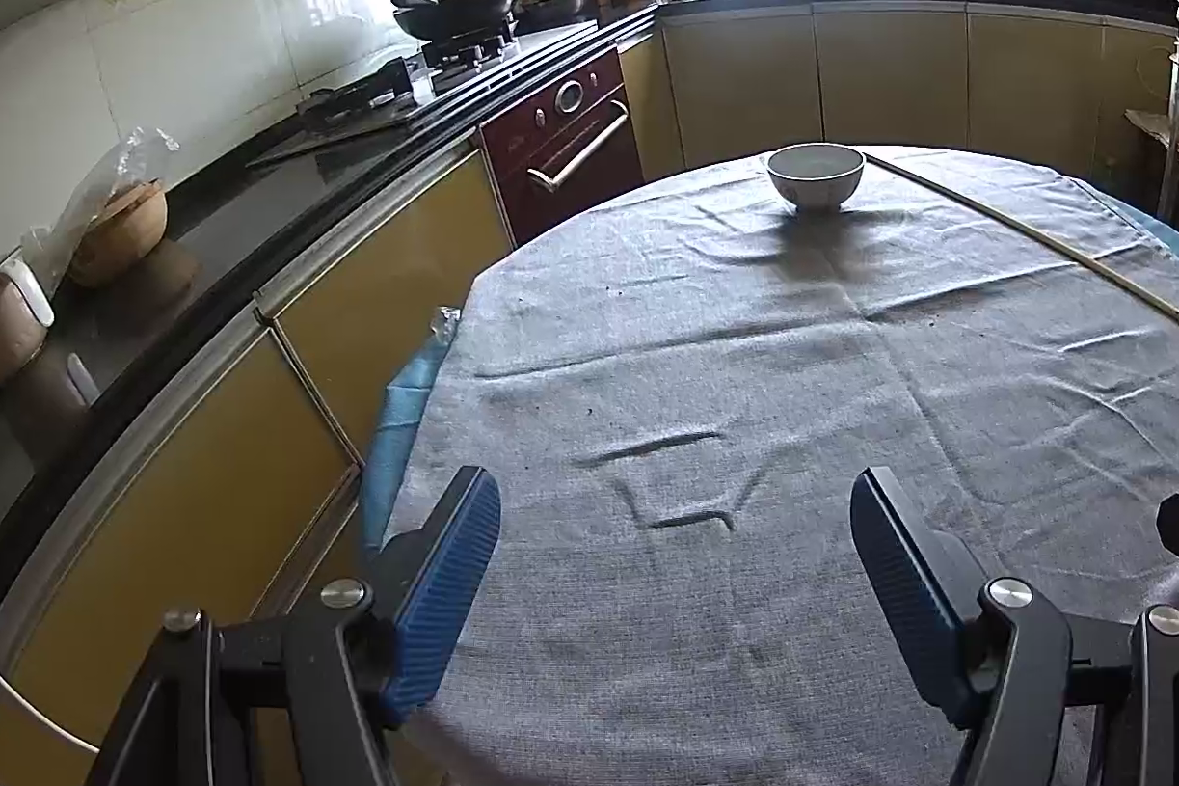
Is the white bowl at pixel <835, 170> small enough across to fit a 0.041 m opening?
no

Say which is nearer to the lens: the long thin stick at pixel <1055, 244> or the grey cloth at pixel <680, 696>.
the grey cloth

How far from the grey cloth at pixel <680, 696> is the long thin stick at pixel <1055, 244>?
0.558 m

What depth would a depth sensor at the camera report for the oven at pixel <562, 152>?
1.016 m

Distance between the white bowl at pixel <835, 170> and the oven at pixel <562, 152> please
0.532 m

